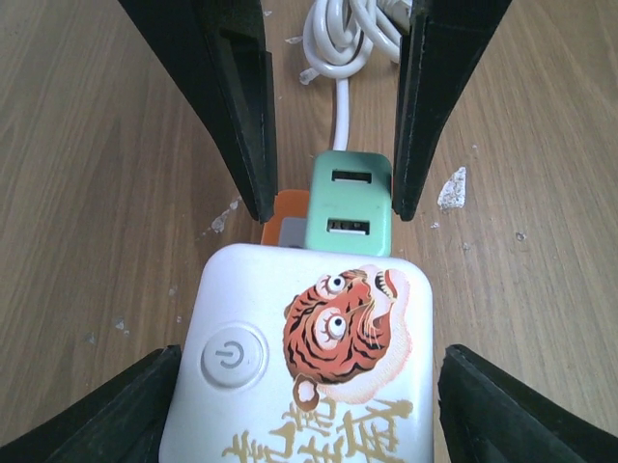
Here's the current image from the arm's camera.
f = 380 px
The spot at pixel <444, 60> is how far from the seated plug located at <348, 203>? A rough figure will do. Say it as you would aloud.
Two inches
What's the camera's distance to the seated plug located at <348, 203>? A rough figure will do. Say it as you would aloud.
Four inches
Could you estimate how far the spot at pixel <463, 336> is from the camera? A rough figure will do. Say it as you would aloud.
Seven inches
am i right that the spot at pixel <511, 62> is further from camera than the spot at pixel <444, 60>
Yes
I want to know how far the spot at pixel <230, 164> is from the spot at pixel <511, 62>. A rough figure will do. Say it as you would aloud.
Eight inches
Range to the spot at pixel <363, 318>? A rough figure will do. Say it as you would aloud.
Three inches
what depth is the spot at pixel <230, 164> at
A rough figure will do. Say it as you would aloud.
Four inches
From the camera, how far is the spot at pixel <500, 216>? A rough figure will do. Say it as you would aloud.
Eight inches
